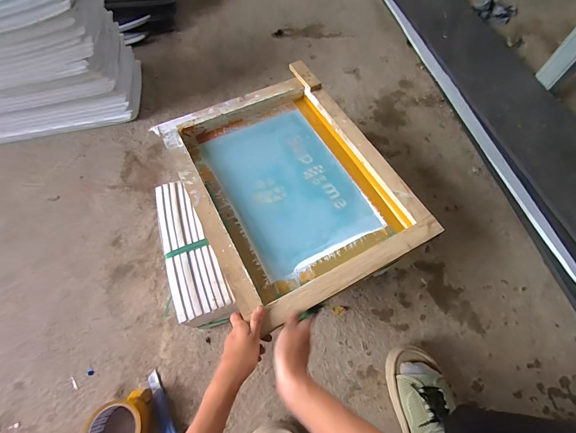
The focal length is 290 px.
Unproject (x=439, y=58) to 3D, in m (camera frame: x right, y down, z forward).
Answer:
(0.477, -0.500, 0.925)

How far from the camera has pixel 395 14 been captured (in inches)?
43.13

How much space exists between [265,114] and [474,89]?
631 mm

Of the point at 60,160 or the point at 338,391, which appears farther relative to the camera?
the point at 60,160

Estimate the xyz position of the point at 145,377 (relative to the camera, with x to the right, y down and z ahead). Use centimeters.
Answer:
(-26.9, 30.4, 55.4)

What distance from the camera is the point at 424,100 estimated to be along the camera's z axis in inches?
35.40

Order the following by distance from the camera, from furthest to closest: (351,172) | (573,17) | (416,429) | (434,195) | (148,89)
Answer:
(573,17) > (148,89) > (434,195) > (351,172) > (416,429)

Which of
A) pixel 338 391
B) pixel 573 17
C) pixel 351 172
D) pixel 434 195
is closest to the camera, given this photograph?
pixel 338 391

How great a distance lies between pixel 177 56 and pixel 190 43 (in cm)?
8.5

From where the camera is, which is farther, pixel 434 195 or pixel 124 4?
pixel 124 4

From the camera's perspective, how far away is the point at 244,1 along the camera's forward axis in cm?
110.7

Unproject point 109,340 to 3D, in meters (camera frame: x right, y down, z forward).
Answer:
(-0.355, 0.247, 0.583)

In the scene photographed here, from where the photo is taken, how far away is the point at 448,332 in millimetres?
597

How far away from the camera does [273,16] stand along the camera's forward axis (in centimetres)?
109.3

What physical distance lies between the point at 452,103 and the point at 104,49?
0.958 m

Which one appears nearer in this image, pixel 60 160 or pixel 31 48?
pixel 31 48

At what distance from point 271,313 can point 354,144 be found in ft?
1.212

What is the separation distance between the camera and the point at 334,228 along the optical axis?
558mm

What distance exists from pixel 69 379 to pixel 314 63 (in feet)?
3.472

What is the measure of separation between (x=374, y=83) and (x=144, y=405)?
3.374 ft

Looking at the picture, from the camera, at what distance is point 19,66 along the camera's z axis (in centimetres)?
64.6

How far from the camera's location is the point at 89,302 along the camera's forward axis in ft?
1.992

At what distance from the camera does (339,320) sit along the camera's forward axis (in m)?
0.609
